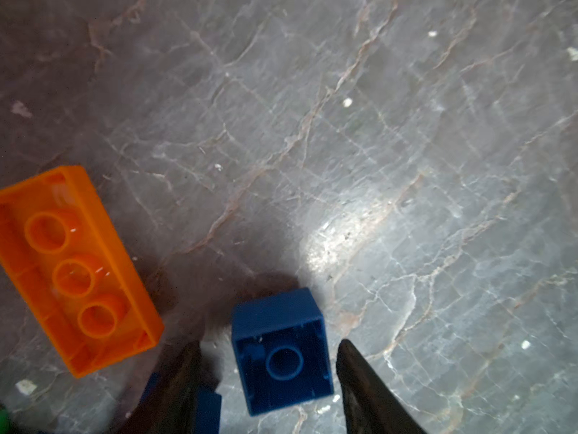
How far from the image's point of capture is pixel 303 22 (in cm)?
8.5

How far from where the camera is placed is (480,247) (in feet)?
0.390

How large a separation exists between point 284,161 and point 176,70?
47mm

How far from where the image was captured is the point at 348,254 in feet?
0.353

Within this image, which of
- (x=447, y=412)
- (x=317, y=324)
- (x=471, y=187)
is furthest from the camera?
(x=447, y=412)

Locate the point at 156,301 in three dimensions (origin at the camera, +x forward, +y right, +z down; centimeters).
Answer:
(9.6, -5.5, 3.2)

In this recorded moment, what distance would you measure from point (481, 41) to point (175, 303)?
154mm

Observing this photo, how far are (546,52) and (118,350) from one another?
0.646 ft

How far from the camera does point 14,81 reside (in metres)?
0.072

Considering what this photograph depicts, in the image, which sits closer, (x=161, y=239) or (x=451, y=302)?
(x=161, y=239)

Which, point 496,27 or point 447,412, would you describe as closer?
point 496,27

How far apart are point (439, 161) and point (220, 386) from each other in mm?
132

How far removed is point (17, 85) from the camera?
72 millimetres

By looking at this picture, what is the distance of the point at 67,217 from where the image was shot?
0.074 m

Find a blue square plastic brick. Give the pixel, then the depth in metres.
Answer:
[281, 353], 0.091 metres

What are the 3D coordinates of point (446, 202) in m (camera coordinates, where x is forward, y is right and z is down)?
(0.111, 0.067, -0.006)

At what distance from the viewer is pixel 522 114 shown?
0.108 meters

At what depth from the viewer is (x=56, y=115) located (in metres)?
0.076
